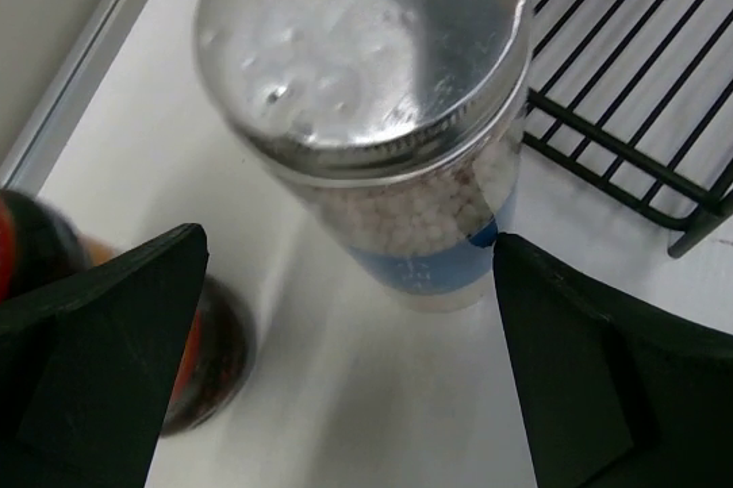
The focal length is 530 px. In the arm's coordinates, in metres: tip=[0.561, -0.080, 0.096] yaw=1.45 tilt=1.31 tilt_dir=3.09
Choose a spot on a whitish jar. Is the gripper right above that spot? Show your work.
Whitish jar: at (364, 18)
Spot straight below the gripper: (347, 244)
Offset right in the picture: about 0.024 m
Offset up in the picture: about 0.010 m
Picture right, in the arm's axes = (cos(yaw), sin(yaw)) = (cos(1.45), sin(1.45)) = (0.121, 0.993)
Picture up, in the arm's axes = (-sin(yaw), cos(yaw)) = (-0.993, 0.121)
Move = offset right * picture right + offset up * picture up = 0.024 * (0.121, 0.993) + 0.010 * (-0.993, 0.121) = (-0.007, 0.025) m
Goal = tip + move = (0.561, -0.080) + (-0.007, 0.025) = (0.554, -0.055) m
Distance to move = sqrt((-0.007)^2 + 0.025^2) = 0.026 m
Lined up (within 0.02 m)? 0.026 >= 0.02, so no
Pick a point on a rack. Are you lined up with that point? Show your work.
Rack: at (668, 64)
Spot straight below the gripper: (347, 244)
Offset right in the picture: about 0.119 m
Offset up in the picture: about 0.094 m
Picture right, in the arm's axes = (cos(yaw), sin(yaw)) = (cos(1.45), sin(1.45)) = (0.121, 0.993)
Picture up, in the arm's axes = (-sin(yaw), cos(yaw)) = (-0.993, 0.121)
Move = offset right * picture right + offset up * picture up = 0.119 * (0.121, 0.993) + 0.094 * (-0.993, 0.121) = (-0.079, 0.130) m
Goal = tip + move = (0.561, -0.080) + (-0.079, 0.130) = (0.482, 0.050) m
Distance to move = sqrt((-0.079)^2 + 0.130^2) = 0.152 m
Lined up (within 0.02 m)? 0.152 >= 0.02, so no
